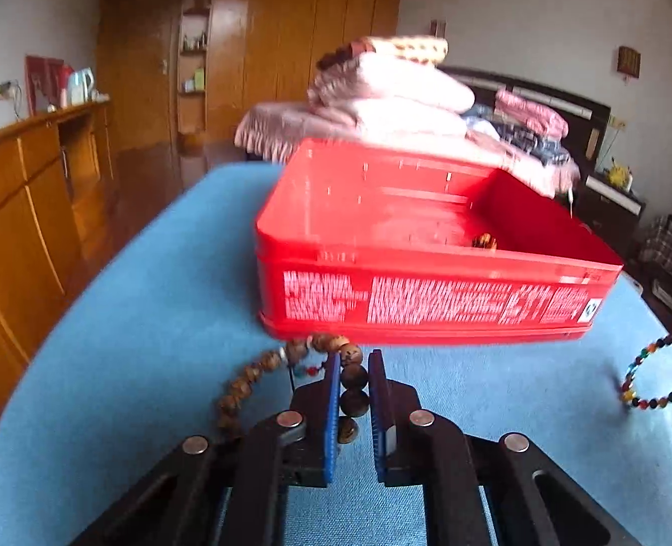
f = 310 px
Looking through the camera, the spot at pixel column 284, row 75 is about 287.5 centimeters away.
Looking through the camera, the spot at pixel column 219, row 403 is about 13.4 centimeters away.
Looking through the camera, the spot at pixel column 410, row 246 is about 14.5 centimeters away.
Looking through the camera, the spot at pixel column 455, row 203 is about 36.0 centimeters away.
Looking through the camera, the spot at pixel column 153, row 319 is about 17.7 centimeters away.
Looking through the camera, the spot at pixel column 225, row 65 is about 251.6 centimeters away.
